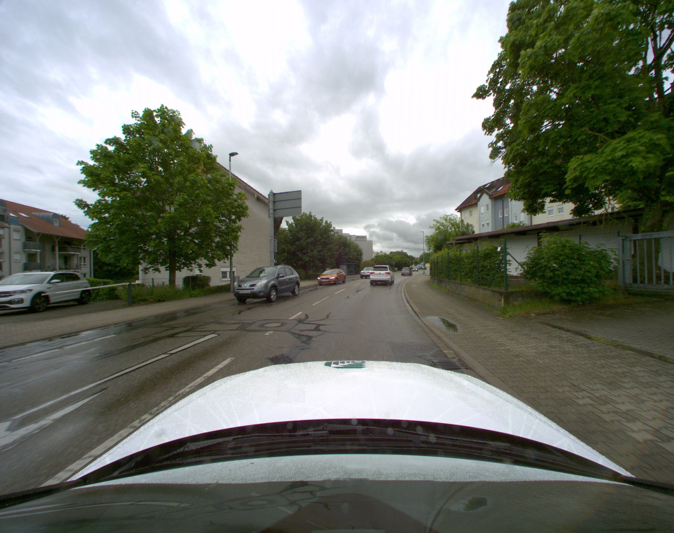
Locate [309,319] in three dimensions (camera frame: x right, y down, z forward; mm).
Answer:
(-942, 1572, 7404)

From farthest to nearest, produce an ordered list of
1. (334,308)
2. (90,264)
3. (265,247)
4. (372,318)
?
(90,264)
(265,247)
(334,308)
(372,318)

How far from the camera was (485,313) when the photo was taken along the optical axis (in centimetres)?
761

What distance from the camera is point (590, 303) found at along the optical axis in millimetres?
6780

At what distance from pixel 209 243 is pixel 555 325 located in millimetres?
14387

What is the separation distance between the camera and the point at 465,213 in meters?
52.4

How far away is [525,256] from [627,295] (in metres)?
3.08

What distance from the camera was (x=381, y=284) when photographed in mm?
21769

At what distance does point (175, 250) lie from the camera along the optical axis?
41.4 ft

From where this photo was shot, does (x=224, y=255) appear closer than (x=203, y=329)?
No

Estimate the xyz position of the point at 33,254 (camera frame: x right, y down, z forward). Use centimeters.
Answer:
(-4567, -158, 3736)

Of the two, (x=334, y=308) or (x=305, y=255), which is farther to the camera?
(x=305, y=255)

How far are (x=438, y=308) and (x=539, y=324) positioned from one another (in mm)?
3280

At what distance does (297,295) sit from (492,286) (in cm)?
932

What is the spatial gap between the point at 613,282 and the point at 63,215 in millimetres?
75446

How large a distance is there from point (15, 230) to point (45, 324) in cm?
4138

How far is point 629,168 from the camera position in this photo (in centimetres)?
471

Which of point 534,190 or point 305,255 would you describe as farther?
point 305,255

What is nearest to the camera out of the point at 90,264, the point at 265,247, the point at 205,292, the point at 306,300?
the point at 306,300

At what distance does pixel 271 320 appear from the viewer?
720cm

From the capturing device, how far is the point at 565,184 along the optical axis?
6040mm

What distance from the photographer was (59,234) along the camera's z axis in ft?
122

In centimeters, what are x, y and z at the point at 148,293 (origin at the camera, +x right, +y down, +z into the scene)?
(-945, 137, 1235)
